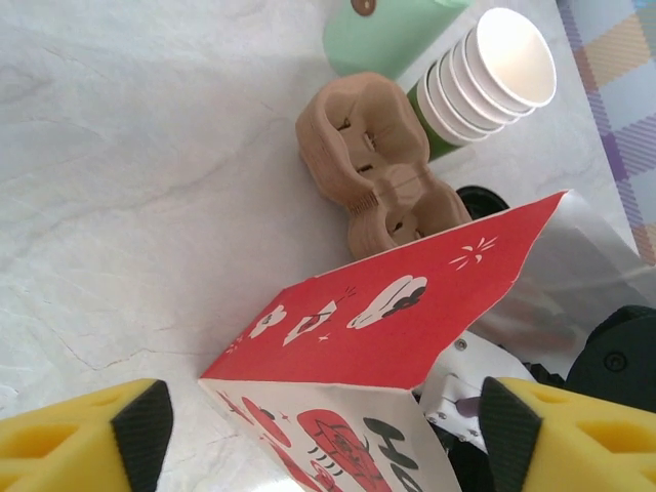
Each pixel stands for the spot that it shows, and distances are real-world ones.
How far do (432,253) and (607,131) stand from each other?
2.488 ft

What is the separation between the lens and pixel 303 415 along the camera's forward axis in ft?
0.605

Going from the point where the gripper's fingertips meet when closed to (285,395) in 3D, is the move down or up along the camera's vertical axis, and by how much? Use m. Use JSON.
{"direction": "down", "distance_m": 0.033}

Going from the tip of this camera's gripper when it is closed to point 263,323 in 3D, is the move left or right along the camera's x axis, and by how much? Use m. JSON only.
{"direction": "left", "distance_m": 0.045}

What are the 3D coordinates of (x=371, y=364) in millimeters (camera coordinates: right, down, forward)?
(16, 39, 134)

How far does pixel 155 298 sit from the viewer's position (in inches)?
12.83

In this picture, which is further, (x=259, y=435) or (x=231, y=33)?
(x=231, y=33)

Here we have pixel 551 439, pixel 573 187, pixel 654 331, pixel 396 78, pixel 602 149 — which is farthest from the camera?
pixel 602 149

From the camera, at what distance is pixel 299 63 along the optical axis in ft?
1.449

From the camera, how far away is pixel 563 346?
216mm

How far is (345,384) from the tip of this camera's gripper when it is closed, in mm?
42

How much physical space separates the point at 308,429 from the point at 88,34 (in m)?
0.374

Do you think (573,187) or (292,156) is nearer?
(292,156)

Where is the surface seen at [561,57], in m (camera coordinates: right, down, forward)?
(0.409, -0.324, 0.681)

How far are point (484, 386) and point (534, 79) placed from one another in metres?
0.328

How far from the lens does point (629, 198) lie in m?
0.712

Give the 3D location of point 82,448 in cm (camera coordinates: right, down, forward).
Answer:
(-3.7, 3.1, 6.2)

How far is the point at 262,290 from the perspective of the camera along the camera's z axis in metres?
0.366

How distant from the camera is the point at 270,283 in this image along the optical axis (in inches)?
14.59

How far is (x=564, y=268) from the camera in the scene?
0.568ft

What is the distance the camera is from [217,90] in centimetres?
39.1

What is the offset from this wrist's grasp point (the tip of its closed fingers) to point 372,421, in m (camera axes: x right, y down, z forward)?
(0.016, 0.023, 0.040)

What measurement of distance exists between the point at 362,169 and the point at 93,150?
23.5 centimetres

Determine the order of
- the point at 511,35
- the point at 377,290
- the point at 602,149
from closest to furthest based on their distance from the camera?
the point at 377,290
the point at 511,35
the point at 602,149

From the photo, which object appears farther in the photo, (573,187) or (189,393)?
(573,187)

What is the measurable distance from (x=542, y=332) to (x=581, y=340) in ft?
0.060
